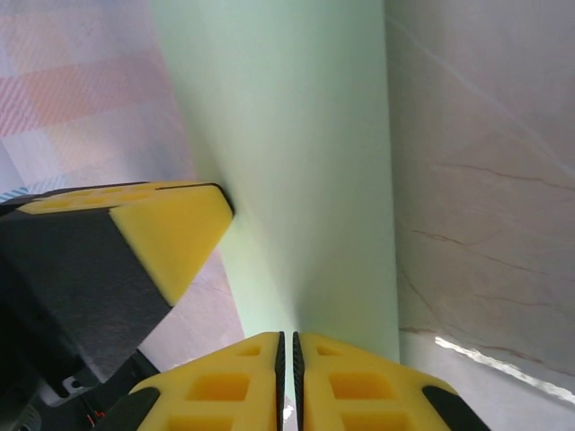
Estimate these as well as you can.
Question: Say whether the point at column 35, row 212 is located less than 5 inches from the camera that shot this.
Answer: yes

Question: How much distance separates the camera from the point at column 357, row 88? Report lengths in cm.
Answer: That's 7.4 centimeters.

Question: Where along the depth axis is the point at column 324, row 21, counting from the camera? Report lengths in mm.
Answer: Somewhere near 72 millimeters.

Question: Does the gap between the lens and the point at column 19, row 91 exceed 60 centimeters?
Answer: no

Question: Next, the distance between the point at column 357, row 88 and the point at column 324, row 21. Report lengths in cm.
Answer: Just about 1.5 centimeters.

